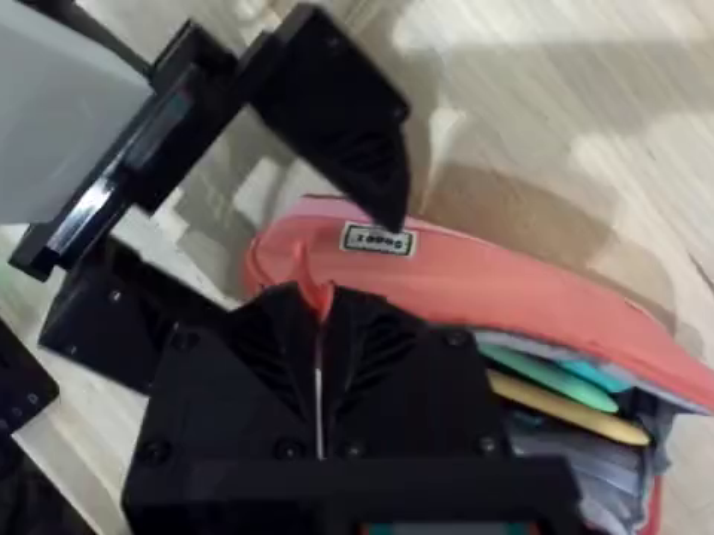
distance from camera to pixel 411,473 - 9.7 centimetres
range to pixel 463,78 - 27.9 centimetres
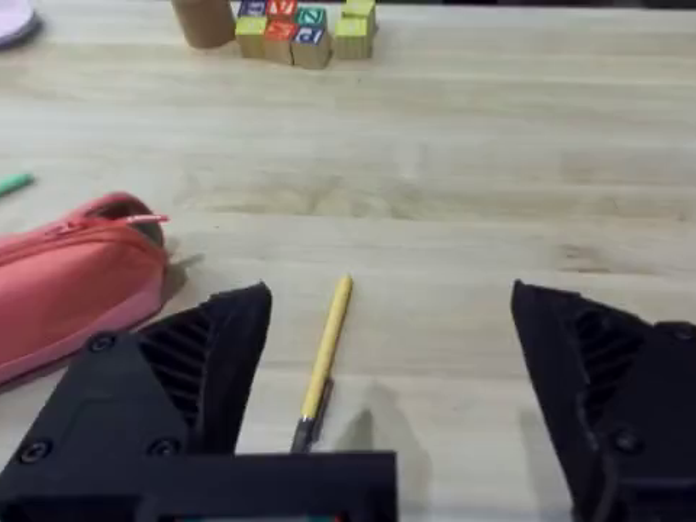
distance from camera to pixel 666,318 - 37.7 centimetres
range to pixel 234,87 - 54.4 centimetres
